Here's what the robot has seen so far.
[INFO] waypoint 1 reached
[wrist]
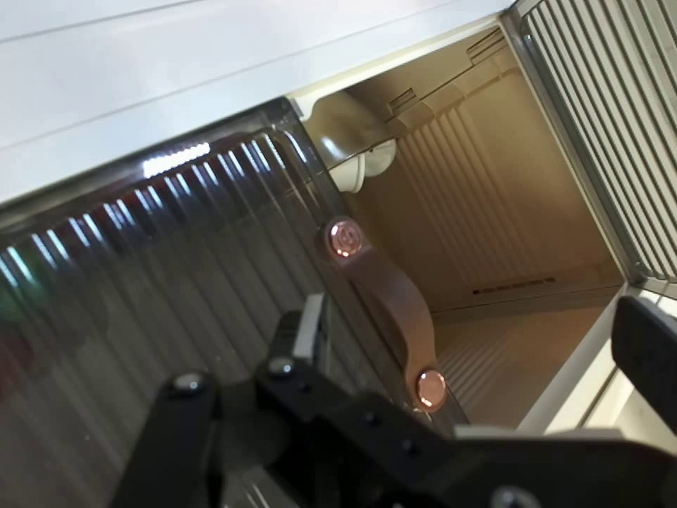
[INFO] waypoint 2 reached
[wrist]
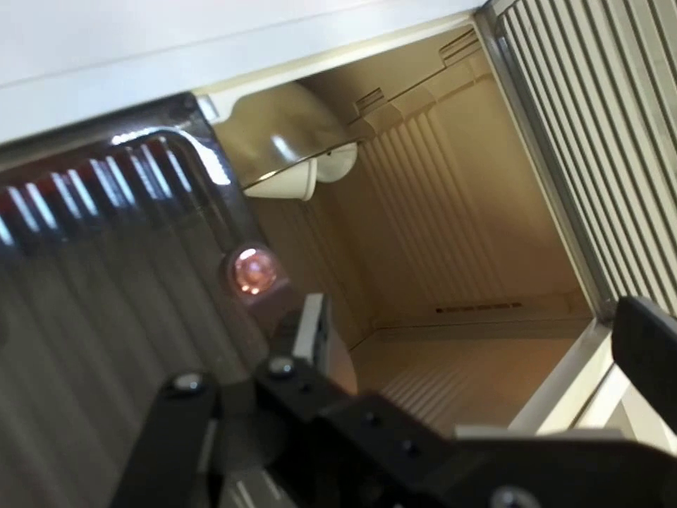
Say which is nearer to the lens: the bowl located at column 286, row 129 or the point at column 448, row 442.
The point at column 448, row 442

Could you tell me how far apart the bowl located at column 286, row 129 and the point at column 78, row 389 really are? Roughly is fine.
22 centimeters

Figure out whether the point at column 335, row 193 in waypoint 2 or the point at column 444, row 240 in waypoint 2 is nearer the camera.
The point at column 444, row 240 in waypoint 2

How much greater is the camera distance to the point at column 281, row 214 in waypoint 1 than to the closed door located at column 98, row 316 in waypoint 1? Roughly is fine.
4 centimeters

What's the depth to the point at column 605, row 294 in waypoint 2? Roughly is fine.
31 centimeters

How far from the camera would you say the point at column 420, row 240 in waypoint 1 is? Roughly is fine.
55 centimeters

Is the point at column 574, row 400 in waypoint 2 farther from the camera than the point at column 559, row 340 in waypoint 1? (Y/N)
N

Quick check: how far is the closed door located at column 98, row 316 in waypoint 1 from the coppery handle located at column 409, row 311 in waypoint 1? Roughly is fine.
12 centimeters

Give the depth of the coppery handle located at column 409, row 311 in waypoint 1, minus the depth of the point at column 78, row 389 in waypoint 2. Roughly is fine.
7 centimeters

